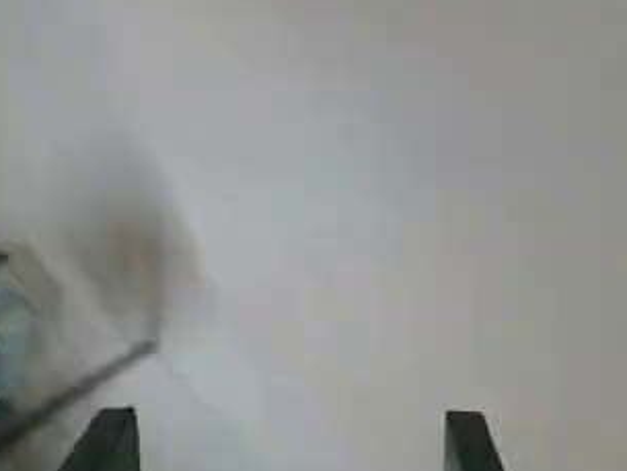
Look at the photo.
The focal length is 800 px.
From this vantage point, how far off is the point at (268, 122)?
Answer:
42.0cm
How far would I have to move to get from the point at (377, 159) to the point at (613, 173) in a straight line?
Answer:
11.6cm
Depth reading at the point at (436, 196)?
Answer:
40.7cm
